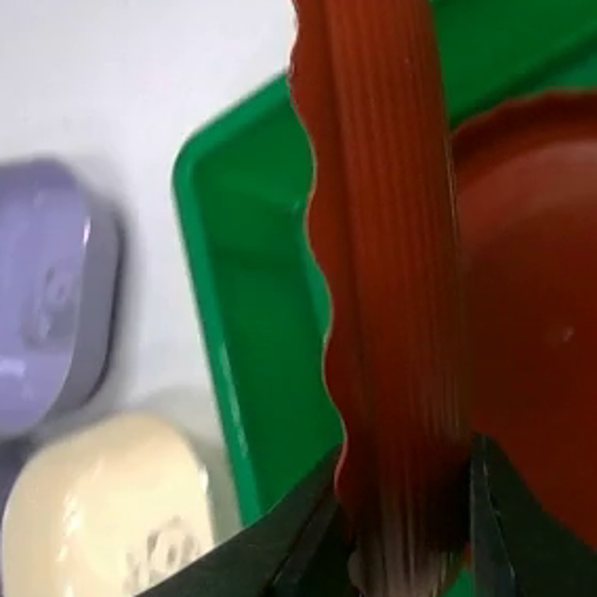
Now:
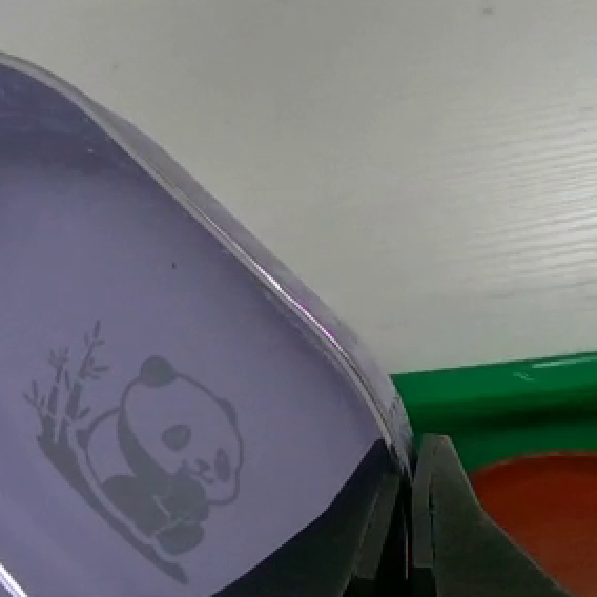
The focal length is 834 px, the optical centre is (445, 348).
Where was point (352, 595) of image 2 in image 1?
on the gripper
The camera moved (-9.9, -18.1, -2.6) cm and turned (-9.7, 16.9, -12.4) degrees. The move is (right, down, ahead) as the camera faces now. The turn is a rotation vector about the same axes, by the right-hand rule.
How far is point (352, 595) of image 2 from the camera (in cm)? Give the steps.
In image 1: it moves with the camera, so can't triangulate
Estimated depth ~ 7.9 cm
